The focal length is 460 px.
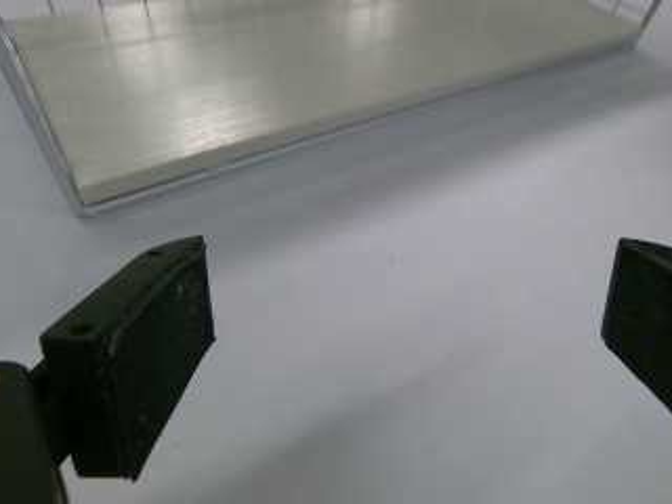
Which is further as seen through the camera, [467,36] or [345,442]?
[467,36]

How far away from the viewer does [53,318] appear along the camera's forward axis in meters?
0.158

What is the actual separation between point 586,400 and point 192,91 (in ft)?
0.744

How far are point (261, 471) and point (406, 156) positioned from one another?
0.159 metres

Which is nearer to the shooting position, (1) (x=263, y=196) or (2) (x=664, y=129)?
(1) (x=263, y=196)

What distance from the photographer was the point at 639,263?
0.086m

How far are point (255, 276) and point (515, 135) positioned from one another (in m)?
0.167

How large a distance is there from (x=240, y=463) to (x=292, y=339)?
0.139ft

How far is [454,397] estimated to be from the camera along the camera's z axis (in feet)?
0.482

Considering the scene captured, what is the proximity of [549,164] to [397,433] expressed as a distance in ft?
0.546

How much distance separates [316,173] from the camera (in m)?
0.216

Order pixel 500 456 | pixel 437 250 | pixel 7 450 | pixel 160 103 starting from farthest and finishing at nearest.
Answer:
pixel 160 103
pixel 437 250
pixel 500 456
pixel 7 450

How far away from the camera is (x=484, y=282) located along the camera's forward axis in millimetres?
179

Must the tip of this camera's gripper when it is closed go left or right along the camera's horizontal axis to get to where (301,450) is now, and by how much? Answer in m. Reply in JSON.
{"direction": "left", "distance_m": 0.027}

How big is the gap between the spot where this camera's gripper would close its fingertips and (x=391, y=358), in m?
0.053

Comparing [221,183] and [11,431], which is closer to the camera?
[11,431]

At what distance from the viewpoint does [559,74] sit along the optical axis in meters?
0.299

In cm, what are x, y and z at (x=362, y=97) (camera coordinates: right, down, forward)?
(1.4, -8.3, 24.5)

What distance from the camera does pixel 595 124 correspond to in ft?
0.859

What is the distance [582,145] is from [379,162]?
11.9 cm

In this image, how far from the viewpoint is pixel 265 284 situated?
6.80 inches

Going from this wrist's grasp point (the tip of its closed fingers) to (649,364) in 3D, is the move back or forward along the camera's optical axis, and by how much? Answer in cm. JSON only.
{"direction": "back", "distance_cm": 2.8}

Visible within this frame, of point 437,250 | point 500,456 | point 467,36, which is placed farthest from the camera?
point 467,36

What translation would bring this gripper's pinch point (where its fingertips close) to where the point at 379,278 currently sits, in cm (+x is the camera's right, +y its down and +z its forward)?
(0.1, 0.4, 6.6)

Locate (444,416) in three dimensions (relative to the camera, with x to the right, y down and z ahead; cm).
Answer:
(3.4, 5.2, 14.3)

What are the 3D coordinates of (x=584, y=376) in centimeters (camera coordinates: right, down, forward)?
(8.7, 4.4, 15.4)

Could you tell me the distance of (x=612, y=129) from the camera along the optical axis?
25.9cm
